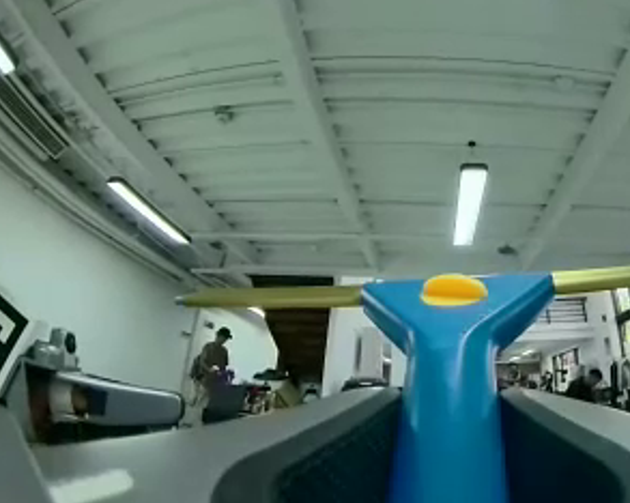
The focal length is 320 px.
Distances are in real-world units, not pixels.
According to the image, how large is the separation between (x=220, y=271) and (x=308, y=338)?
73.75 inches

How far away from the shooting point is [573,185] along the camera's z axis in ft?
6.378

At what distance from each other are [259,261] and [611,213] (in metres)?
4.625

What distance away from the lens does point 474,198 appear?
2.189 m

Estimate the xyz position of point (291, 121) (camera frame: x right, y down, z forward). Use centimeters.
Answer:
(-21.0, -94.2, 240.5)

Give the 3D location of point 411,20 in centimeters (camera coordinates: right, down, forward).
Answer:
(40.7, -121.1, 143.4)

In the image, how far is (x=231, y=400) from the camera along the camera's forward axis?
13.985ft

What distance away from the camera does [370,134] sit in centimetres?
231.2

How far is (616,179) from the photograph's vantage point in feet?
6.341

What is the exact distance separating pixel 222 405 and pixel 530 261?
14.069ft

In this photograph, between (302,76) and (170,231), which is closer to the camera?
(302,76)

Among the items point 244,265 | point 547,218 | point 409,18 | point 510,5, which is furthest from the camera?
point 244,265

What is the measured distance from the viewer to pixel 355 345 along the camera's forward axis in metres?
5.023

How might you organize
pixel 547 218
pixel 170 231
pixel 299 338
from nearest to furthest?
pixel 547 218
pixel 170 231
pixel 299 338

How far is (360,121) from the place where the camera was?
222.8cm

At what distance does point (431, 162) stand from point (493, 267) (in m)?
2.245

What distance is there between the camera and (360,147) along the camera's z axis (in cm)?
247.3

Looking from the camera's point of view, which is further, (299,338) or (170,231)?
(299,338)

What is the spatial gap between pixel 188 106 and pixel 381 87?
1.480m

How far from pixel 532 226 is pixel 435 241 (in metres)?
1.175

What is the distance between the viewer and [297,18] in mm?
1622

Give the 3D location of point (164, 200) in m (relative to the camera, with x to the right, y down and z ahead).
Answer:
(-1.723, -0.542, 3.869)

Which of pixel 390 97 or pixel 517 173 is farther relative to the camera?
pixel 517 173
